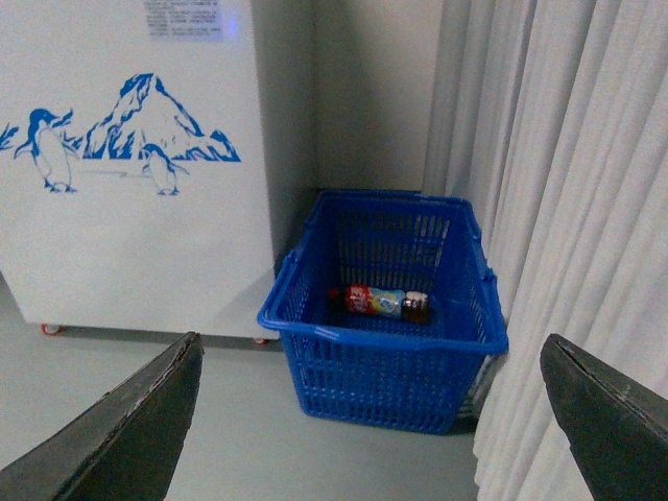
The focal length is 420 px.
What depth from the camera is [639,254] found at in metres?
0.313

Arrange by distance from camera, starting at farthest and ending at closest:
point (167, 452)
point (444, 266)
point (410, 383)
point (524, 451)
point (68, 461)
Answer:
point (444, 266), point (410, 383), point (524, 451), point (167, 452), point (68, 461)

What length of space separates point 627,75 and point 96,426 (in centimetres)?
40.1

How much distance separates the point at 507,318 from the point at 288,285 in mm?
340

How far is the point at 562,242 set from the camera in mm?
416

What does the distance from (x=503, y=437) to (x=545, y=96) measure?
0.433 m

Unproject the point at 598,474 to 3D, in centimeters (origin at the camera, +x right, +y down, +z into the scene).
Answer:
(5.2, 4.3, 8.1)

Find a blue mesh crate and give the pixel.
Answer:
(376,365)

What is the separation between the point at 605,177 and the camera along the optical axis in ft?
1.131

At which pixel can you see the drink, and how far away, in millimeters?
(380, 304), 906 millimeters

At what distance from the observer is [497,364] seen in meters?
0.609

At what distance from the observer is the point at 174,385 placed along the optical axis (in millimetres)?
84

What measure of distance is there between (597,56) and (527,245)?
0.228m

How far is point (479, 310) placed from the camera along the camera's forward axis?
0.649 metres

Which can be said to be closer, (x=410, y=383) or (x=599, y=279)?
(x=599, y=279)

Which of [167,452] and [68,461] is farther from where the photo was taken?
[167,452]

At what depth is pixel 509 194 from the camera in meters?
0.564

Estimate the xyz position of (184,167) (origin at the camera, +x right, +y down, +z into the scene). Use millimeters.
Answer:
(-237, -139, 654)

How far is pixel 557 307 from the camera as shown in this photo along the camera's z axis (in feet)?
1.376
